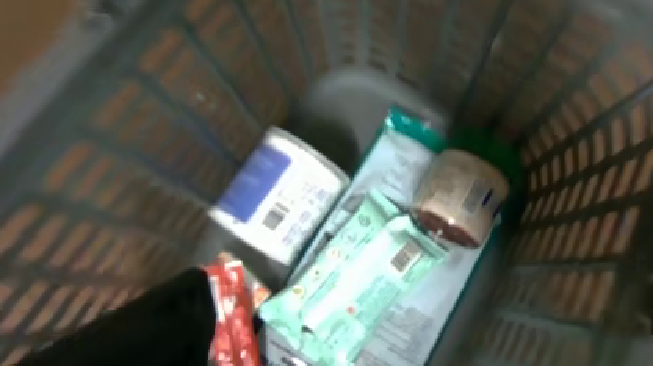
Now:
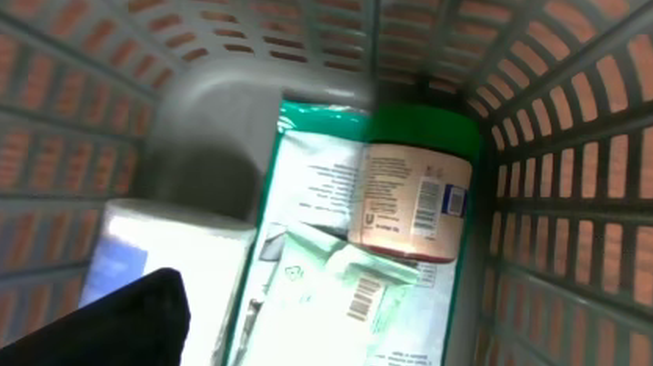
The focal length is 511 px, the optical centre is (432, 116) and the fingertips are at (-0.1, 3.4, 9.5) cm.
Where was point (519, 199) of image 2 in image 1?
[534, 226]
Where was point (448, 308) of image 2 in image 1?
[460, 291]
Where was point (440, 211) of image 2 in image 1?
[481, 203]
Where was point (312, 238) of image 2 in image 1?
[382, 203]
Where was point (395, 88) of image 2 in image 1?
[471, 124]
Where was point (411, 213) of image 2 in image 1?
[461, 197]
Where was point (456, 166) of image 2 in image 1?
[501, 182]
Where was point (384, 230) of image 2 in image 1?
[439, 202]
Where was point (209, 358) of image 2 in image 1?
[290, 252]
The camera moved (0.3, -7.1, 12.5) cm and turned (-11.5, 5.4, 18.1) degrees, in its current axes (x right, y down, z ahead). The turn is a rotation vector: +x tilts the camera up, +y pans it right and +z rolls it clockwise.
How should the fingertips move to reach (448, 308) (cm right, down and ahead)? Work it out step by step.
Same point in image 1: (460, 291)
Lens distortion: small
With the camera's turn undone = (460, 291) rotated by (11.5, -5.4, -18.1) degrees = (447, 174)
Parallax in y = 174 - 308 = -134 px
Pixels from centre = 174 - 116 = 58 px
Depth = (focal length * move down - pixels from centre * move ahead) / parallax = (511 * (-7.1) - 58 * 12.5) / (-134) = (-3628.1 - 725) / (-134) = -4353.1 / (-134) = 32.5 cm
Right of the camera = (x - centre x) * depth / focal length = (448 - 432) * 32.5 / 511 = 1.0 cm
Down from the camera = (y - centre y) * depth / focal length = (308 - 116) * 32.5 / 511 = 12.2 cm
Offset = (right, down, depth) - fingertips = (1.0, 12.2, 32.5) - (-0.1, 3.4, 9.5) = (1.1, 8.8, 23.0) cm
Between the fingers? no
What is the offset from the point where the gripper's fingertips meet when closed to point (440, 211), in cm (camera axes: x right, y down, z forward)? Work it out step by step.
Same point in image 1: (481, 203)
Lens distortion: small
With the camera's turn undone = (481, 203) rotated by (11.5, -5.4, -18.1) degrees = (441, 89)
Parallax in y = 89 - 211 = -122 px
Pixels from centre = 89 - 116 = -27 px
Depth = (focal length * move down - pixels from centre * move ahead) / parallax = (511 * (-7.1) - (-27) * 12.5) / (-122) = (-3628.1 - (-337.5)) / (-122) = -3290.6 / (-122) = 27.0 cm
Right of the camera = (x - centre x) * depth / focal length = (440 - 432) * 27.0 / 511 = 0.4 cm
Down from the camera = (y - centre y) * depth / focal length = (211 - 116) * 27.0 / 511 = 5.0 cm
Offset = (right, down, depth) - fingertips = (0.4, 5.0, 27.0) - (-0.1, 3.4, 9.5) = (0.5, 1.6, 17.5) cm
Between the fingers? no
